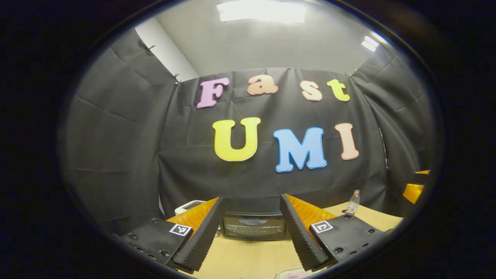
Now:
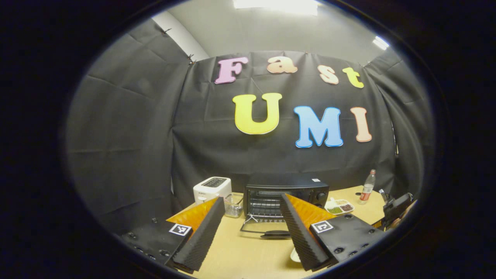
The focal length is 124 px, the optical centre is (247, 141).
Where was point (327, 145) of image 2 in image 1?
[309, 167]
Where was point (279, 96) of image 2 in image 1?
[258, 120]
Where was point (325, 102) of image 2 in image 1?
[307, 121]
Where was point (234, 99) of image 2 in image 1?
[214, 125]
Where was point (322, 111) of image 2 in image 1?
[303, 132]
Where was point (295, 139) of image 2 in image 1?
[275, 164]
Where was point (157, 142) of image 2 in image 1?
[144, 166]
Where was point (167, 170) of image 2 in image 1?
[154, 192]
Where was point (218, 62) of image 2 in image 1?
[201, 84]
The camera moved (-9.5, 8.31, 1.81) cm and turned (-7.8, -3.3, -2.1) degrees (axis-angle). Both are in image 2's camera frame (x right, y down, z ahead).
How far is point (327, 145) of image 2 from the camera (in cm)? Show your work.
Same point in image 1: (309, 167)
Lens distortion: too large to triangulate
Depth ≈ 72.7 cm
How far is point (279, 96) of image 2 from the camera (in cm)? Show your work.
Same point in image 1: (258, 120)
Lens distortion: too large to triangulate
Depth ≈ 82.4 cm
